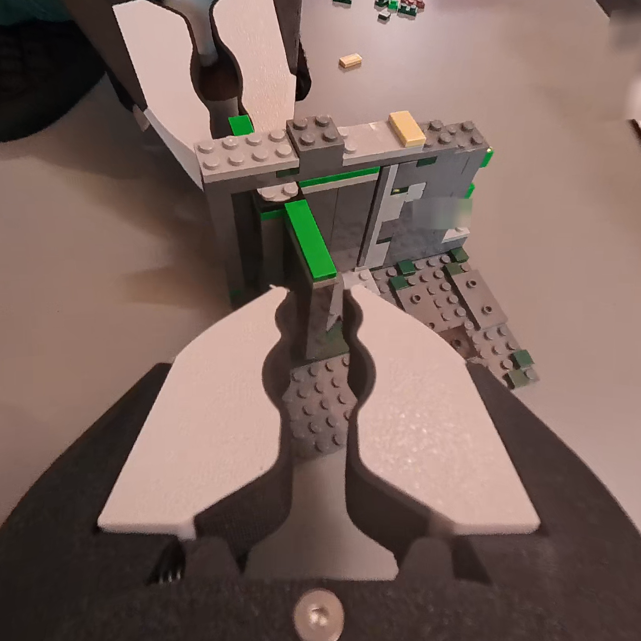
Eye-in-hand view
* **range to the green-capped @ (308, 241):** 5.5 inches
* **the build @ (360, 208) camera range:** 6.7 inches
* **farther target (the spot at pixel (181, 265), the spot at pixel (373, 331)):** the spot at pixel (181, 265)
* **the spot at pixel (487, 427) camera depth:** 3.1 inches
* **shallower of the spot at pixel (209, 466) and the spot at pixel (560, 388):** the spot at pixel (209, 466)
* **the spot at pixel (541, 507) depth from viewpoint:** 2.6 inches
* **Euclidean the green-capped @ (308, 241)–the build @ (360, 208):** 1.7 inches
